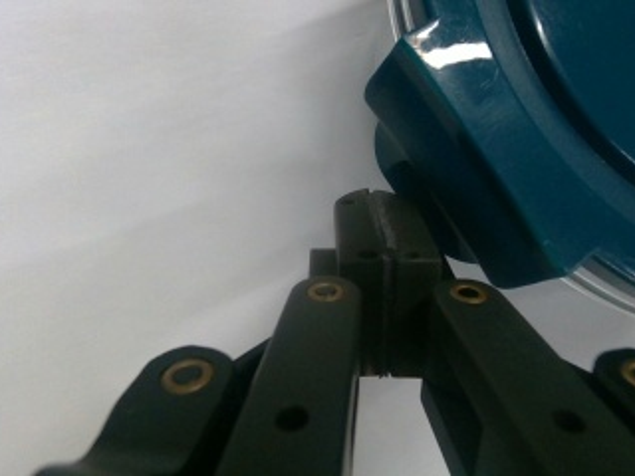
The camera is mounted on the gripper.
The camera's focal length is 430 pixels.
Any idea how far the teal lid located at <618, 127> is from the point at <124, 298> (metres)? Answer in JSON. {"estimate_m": 0.137}
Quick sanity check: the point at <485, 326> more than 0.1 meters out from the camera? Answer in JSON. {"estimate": false}
